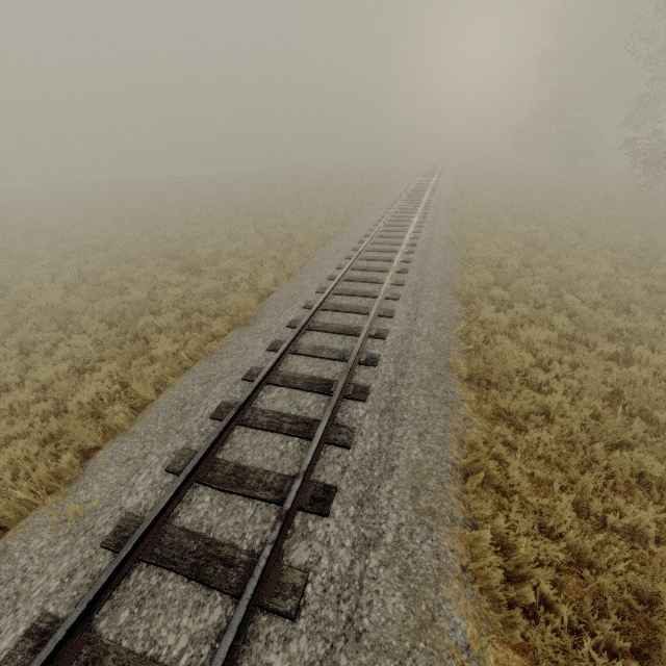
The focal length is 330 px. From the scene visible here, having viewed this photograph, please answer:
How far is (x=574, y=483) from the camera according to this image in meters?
5.10

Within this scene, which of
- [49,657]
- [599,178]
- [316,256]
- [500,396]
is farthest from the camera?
[599,178]

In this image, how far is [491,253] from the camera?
44.1 feet

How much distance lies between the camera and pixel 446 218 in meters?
18.8

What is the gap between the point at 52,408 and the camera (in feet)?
22.1

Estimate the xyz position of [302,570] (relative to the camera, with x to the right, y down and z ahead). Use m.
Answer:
(-0.33, 2.59, 3.63)

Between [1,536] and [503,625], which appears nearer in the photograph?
[503,625]

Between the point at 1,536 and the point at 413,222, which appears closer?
the point at 1,536

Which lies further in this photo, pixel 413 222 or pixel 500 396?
pixel 413 222

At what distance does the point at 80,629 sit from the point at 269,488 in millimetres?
2175

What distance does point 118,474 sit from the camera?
5035mm

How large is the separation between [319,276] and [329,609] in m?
9.46

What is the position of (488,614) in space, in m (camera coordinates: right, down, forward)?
(1.71, 3.10, 3.67)

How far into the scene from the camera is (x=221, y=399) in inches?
243

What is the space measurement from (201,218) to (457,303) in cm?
1927

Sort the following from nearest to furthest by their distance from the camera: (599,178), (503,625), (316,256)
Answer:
(503,625) < (316,256) < (599,178)

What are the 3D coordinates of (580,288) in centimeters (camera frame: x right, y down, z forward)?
(757, -136, 1020)

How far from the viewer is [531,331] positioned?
788 cm

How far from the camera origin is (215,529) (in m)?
4.11

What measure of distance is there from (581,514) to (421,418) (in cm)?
247

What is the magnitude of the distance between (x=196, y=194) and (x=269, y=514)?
33.7 metres
